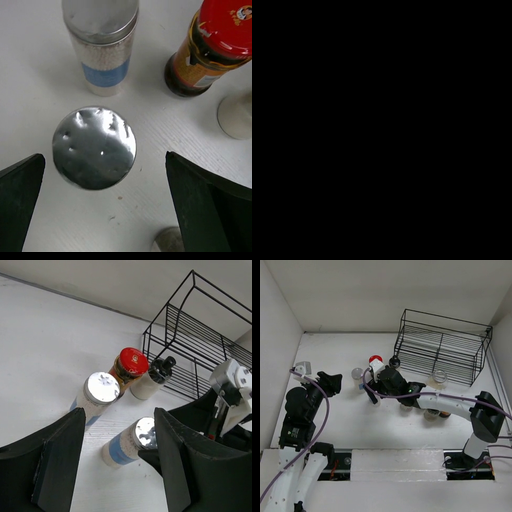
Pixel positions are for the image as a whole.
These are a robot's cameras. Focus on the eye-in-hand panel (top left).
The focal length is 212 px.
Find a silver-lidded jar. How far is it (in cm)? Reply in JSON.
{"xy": [94, 147], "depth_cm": 13.8}
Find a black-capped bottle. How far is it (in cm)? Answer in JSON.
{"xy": [247, 112], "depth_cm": 23.0}
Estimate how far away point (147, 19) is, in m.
0.310
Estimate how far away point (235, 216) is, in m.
0.065
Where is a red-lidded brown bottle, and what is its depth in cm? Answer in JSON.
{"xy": [223, 48], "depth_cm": 16.7}
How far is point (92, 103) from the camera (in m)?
0.294
